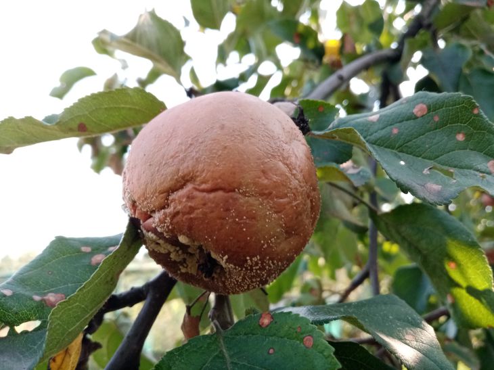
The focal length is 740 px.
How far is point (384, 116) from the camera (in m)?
0.292
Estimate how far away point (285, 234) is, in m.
0.255
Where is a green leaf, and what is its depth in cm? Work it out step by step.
Pixel: (90, 295)
Edges: (44, 356), (137, 233)
Span in the image = √((137 − 44)² + (356 − 233)²) = 154 px
Physical span ≈ 5.3 cm
Depth = focal length × physical span / span in the image = 740 × 5.3 / 154 = 25.5 cm
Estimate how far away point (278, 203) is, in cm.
25.1
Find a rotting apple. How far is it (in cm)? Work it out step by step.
Pixel: (222, 191)
Edges: (181, 104), (266, 283)
Span in the image = √((266 − 181)² + (283 − 104)²) = 198 px
Physical span ≈ 6.8 cm
Depth = focal length × physical span / span in the image = 740 × 6.8 / 198 = 25.4 cm
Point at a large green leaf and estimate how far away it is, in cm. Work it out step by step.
Pixel: (148, 43)
Edges: (99, 33), (186, 55)
Span in the image = √((186 − 99)² + (55 − 33)²) = 90 px
Physical span ≈ 4.6 cm
Depth = focal length × physical span / span in the image = 740 × 4.6 / 90 = 37.8 cm
